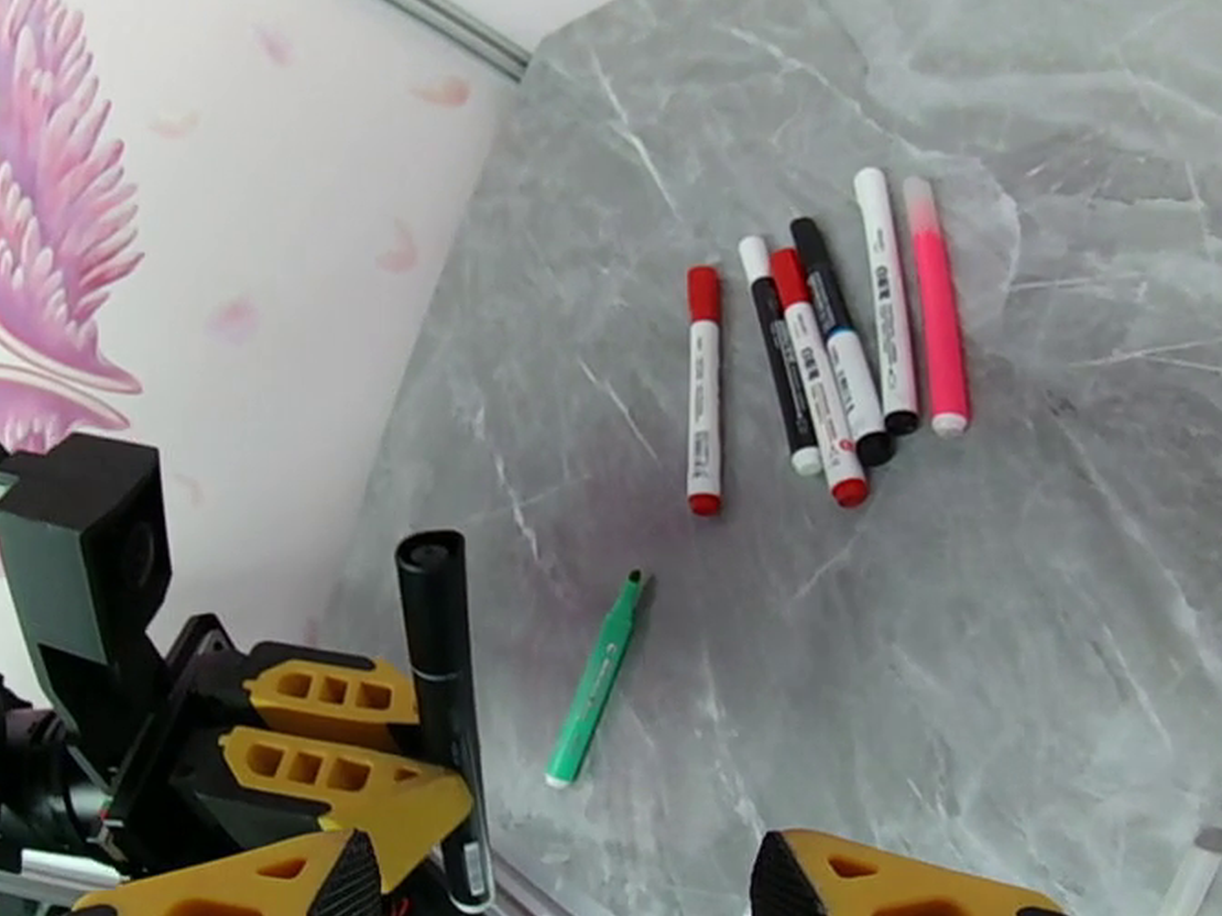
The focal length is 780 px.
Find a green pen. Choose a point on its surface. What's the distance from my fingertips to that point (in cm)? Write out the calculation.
Where the fingertips would meet: at (579, 867), depth ~ 9.0 cm
Green pen: at (603, 664), depth ~ 39.4 cm
Forward = object depth - fingertip depth = 39.4 - 9.0 = 30.4 cm
Right of the fingertips ~ 2.0 cm
Down from the fingertips ~ 4.4 cm
Straight-line distance = sqrt(forward**2 + right**2 + down**2) = sqrt(30.4**2 + 2.0**2 + 4.4**2) = 30.8 cm
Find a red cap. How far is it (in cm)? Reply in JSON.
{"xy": [700, 277], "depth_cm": 42.2}
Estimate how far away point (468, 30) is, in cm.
74.9
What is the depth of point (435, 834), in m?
0.181
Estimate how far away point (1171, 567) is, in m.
0.202
